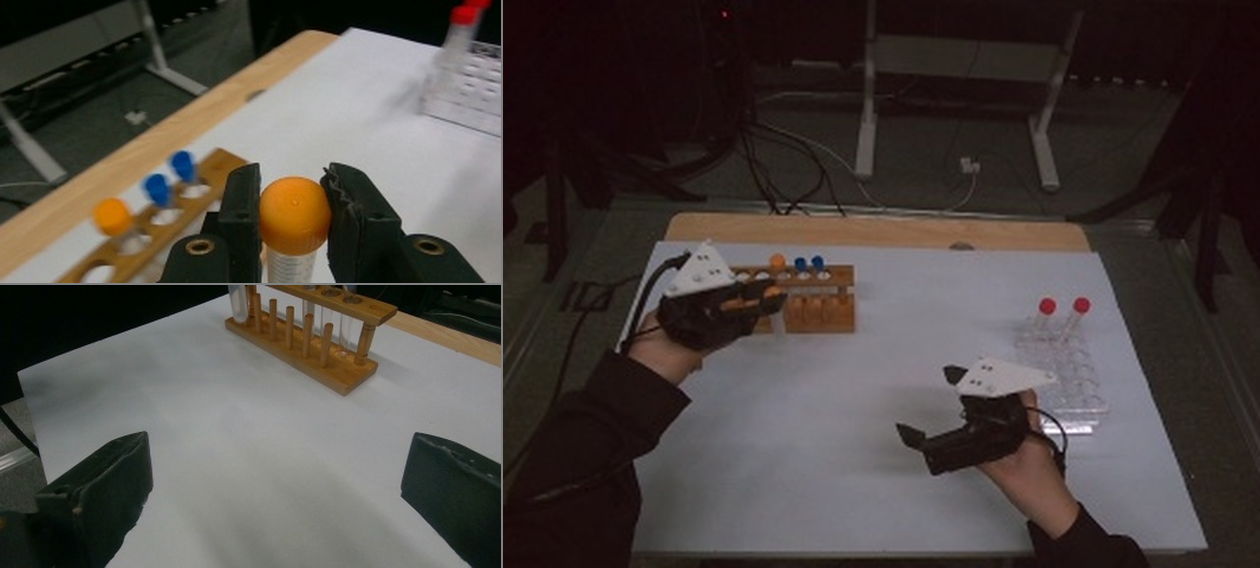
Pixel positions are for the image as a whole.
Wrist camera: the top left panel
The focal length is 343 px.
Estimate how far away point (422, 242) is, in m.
0.07
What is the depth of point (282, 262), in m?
0.10
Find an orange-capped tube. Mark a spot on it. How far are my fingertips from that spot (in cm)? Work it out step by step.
Where the fingertips would meet: at (292, 201), depth: about 11.2 cm
Orange-capped tube: at (114, 215), depth: about 19.4 cm
Forward = object depth - fingertip depth = 19.4 - 11.2 = 8.2 cm
Right of the fingertips: about -9.4 cm
Down from the fingertips: about 1.3 cm
Straight-line distance = sqrt(forward^2 + right^2 + down^2) = sqrt(8.2^2 + (-9.4)^2 + 1.3^2) = 12.5 cm
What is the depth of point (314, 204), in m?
0.09
